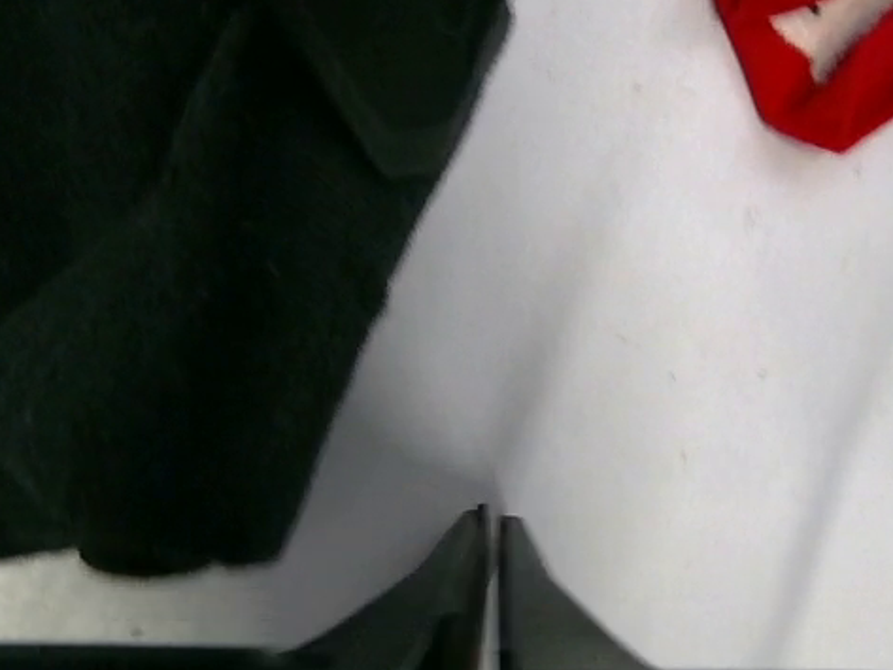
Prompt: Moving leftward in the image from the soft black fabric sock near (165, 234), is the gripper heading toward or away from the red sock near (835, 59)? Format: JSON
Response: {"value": "away from"}

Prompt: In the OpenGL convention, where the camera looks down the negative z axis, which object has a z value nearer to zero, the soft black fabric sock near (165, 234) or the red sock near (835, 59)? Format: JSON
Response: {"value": "the soft black fabric sock"}

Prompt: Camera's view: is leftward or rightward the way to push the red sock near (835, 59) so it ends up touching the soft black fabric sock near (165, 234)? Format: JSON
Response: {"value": "leftward"}

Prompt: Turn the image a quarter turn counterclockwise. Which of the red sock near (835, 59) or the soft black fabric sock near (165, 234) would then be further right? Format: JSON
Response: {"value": "the soft black fabric sock"}

